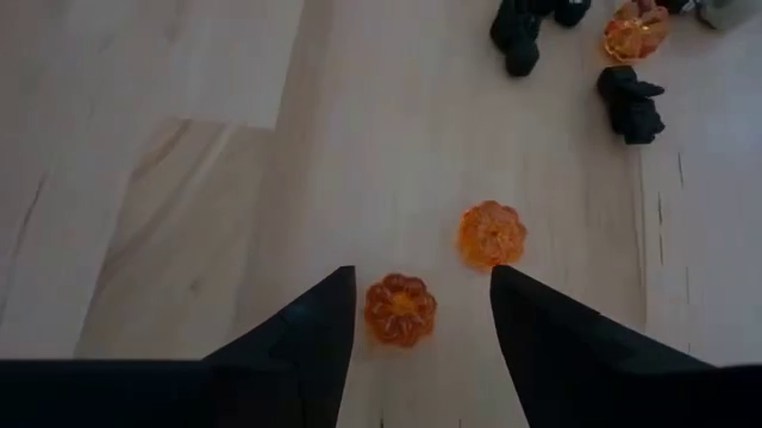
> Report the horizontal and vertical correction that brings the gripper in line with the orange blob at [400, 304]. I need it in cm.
left by 0.5 and down by 1.5
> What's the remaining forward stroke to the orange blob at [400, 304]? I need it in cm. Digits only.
1.1
